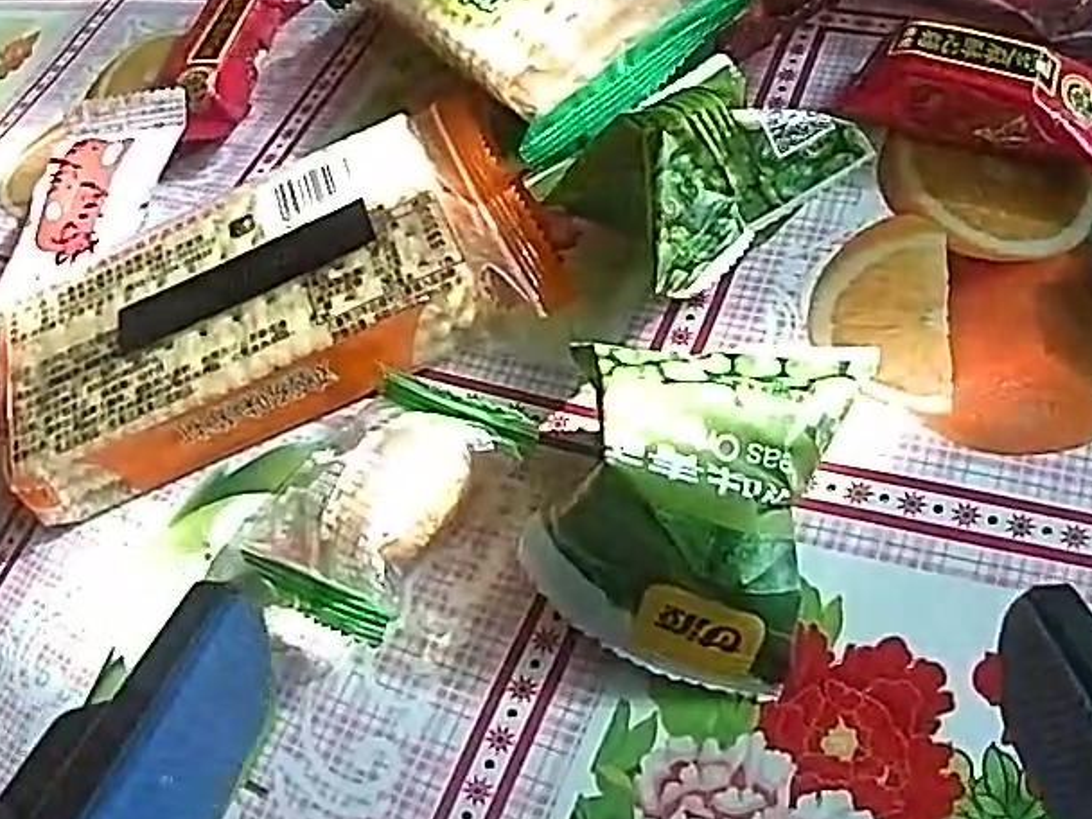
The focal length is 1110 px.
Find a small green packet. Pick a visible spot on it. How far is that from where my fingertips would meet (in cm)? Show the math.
Where the fingertips would meet: at (641, 600), depth ≈ 12.9 cm
Small green packet: at (669, 559), depth ≈ 15.9 cm
Forward = object depth − fingertip depth = 15.9 − 12.9 = 3.0 cm
Right of the fingertips ≈ 0.4 cm
Down from the fingertips ≈ 0.2 cm
Total distance = √(forward² + right² + down²) = √(3.0² + 0.4² + 0.2²) = 3.0 cm
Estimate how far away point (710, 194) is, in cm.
20.2
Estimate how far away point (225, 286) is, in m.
0.217
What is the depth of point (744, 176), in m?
0.203
